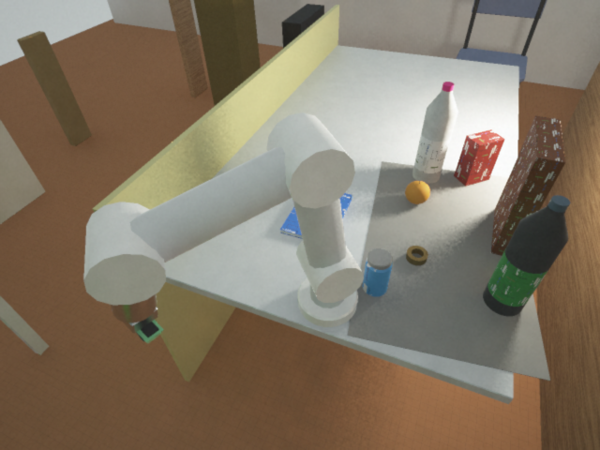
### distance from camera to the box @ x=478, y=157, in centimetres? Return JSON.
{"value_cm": 114.5}

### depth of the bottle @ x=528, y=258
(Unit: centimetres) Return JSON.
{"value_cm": 75.1}

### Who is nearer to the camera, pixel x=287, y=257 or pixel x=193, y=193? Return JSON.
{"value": "pixel x=193, y=193"}

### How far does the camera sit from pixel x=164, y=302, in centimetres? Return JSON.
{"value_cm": 121.0}

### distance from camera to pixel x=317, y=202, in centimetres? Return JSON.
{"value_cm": 60.3}

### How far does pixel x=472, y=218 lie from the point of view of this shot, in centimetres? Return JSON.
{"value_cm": 111.1}

